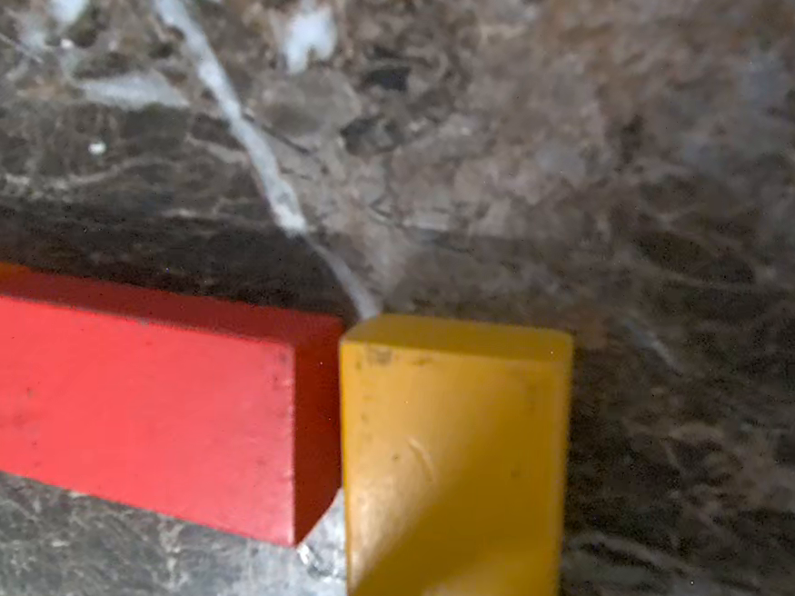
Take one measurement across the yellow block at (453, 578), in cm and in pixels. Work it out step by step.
True size ≈ 2.8 cm
Edge pixels: (348, 578), (557, 578)
Size in the image = 557 − 348 = 209 px
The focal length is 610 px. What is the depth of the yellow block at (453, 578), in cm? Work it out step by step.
Depth = focal length × true size ÷ size in the image = 610 × 2.8 ÷ 209 = 8.2 cm
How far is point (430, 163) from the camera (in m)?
0.09
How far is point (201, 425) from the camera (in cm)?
8.9
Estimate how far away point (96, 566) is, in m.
0.12
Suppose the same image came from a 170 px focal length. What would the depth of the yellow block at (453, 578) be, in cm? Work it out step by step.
Depth = focal length × true size ÷ size in the image = 170 × 2.8 ÷ 209 = 2.3 cm
